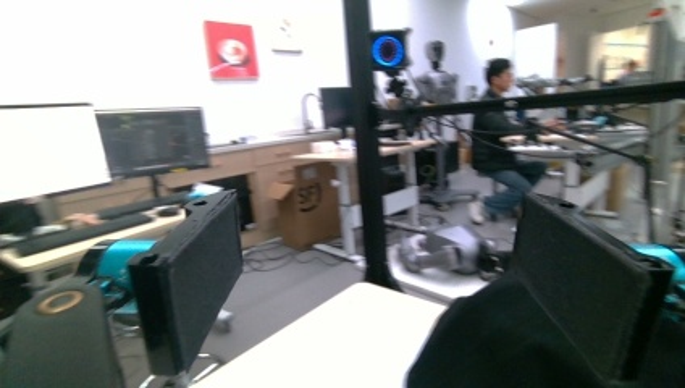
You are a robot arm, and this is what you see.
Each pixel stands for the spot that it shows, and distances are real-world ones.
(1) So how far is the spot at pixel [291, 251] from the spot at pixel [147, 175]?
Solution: Approximately 4.3 feet.
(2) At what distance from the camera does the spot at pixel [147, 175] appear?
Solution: Approximately 5.7 feet.
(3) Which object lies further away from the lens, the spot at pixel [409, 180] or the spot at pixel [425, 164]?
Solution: The spot at pixel [425, 164].
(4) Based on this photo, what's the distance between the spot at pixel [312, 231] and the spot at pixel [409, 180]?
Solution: Approximately 3.0 feet.
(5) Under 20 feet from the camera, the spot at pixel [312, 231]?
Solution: Yep.
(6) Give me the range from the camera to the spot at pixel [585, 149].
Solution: Approximately 4.4 feet.
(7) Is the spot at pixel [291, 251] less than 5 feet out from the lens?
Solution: Nope.
